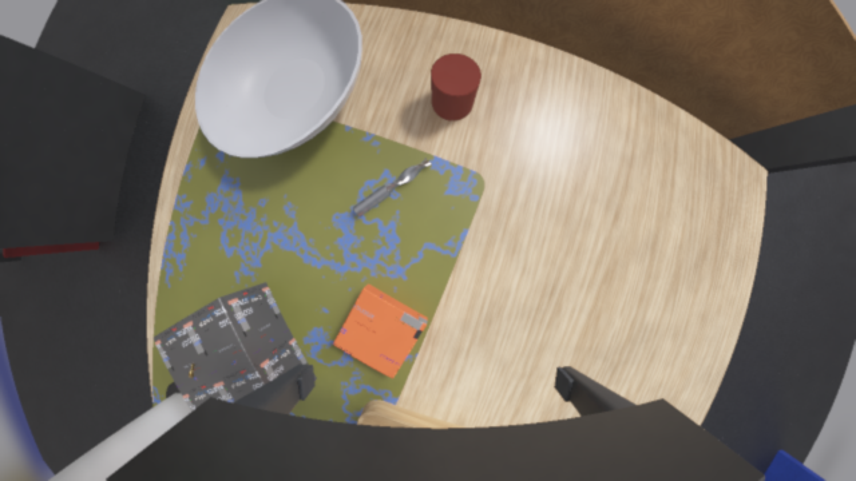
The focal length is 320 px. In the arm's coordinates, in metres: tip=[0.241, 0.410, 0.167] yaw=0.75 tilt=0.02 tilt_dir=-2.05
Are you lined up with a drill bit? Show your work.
Drill bit: pixel (388, 189)
Spot straight below the gripper: (436, 290)
Error right in the picture ≈ -0.046 m
Error up in the picture ≈ 0.097 m
Picture right, in the arm's axes = (cos(yaw), sin(yaw)) = (cos(0.75), sin(0.75)) = (0.732, 0.682)
Picture up, in the arm's axes = (-sin(yaw), cos(yaw)) = (-0.682, 0.732)
Move = error right × picture right + error up × picture up = -0.046 × (0.732, 0.682) + 0.097 × (-0.682, 0.732) = (-0.100, 0.040) m
New position = tip + move = (0.241, 0.410) + (-0.100, 0.040) = (0.141, 0.450) m
Distance to move = √((-0.100)² + 0.040²) = 0.108 m
Lined up (within 0.02 m)? 0.108 ≥ 0.02, so no
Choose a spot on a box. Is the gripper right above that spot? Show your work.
Box: pixel (380, 330)
Spot straight below the gripper: (436, 290)
Error right in the picture ≈ -0.051 m
Error up in the picture ≈ -0.036 m
Picture right, in the arm's axes = (cos(yaw), sin(yaw)) = (cos(0.75), sin(0.75)) = (0.732, 0.682)
Picture up, in the arm's axes = (-sin(yaw), cos(yaw)) = (-0.682, 0.732)
Move = error right × picture right + error up × picture up = -0.051 × (0.732, 0.682) + (-0.036) × (-0.682, 0.732) = (-0.013, -0.061) m
New position = tip + move = (0.241, 0.410) + (-0.013, -0.061) = (0.228, 0.349) m
Distance to move = √((-0.013)² + (-0.061)²) = 0.062 m
Lined up (within 0.02 m)? 0.062 ≥ 0.02, so no
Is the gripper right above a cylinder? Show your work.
Cylinder: pixel (454, 86)
Spot straight below the gripper: (436, 290)
Error right in the picture ≈ 0.013 m
Error up in the picture ≈ 0.179 m
Picture right, in the arm's axes = (cos(yaw), sin(yaw)) = (cos(0.75), sin(0.75)) = (0.732, 0.682)
Picture up, in the arm's axes = (-sin(yaw), cos(yaw)) = (-0.682, 0.732)
Move = error right × picture right + error up × picture up = 0.013 × (0.732, 0.682) + 0.179 × (-0.682, 0.732) = (-0.113, 0.140) m
New position = tip + move = (0.241, 0.410) + (-0.113, 0.140) = (0.128, 0.550) m
Distance to move = √((-0.113)² + 0.140²) = 0.180 m
Lined up (within 0.02 m)? 0.180 ≥ 0.02, so no
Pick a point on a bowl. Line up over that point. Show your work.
Bowl: pixel (278, 75)
Spot straight below the gripper: (436, 290)
Error right in the picture ≈ -0.180 m
Error up in the picture ≈ 0.236 m
Picture right, in the arm's axes = (cos(yaw), sin(yaw)) = (cos(0.75), sin(0.75)) = (0.732, 0.682)
Picture up, in the arm's axes = (-sin(yaw), cos(yaw)) = (-0.682, 0.732)
Move = error right × picture right + error up × picture up = -0.180 × (0.732, 0.682) + 0.236 × (-0.682, 0.732) = (-0.293, 0.050) m
New position = tip + move = (0.241, 0.410) + (-0.293, 0.050) = (-0.052, 0.460) m
Distance to move = √((-0.293)² + 0.050²) = 0.297 m
Lined up already (within 0.02 m)? 0.297 ≥ 0.02, so no
